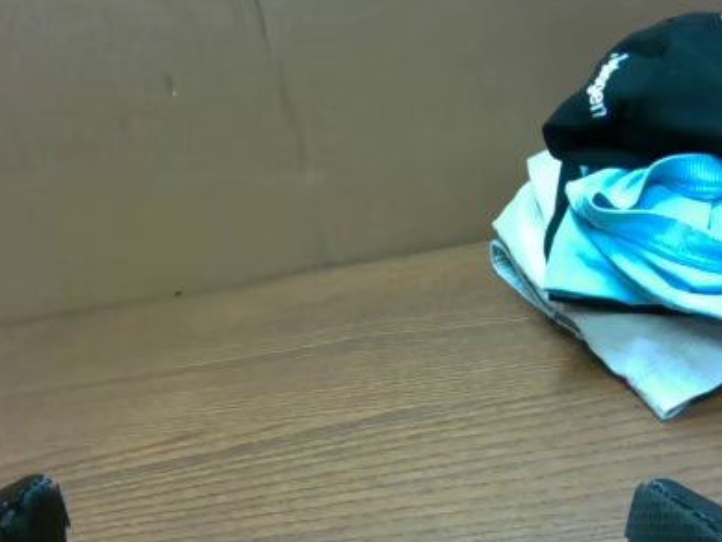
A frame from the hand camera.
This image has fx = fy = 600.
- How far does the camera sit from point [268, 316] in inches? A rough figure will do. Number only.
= 23
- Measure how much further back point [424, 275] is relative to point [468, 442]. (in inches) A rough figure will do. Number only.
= 9
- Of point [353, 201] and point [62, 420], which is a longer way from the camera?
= point [353, 201]
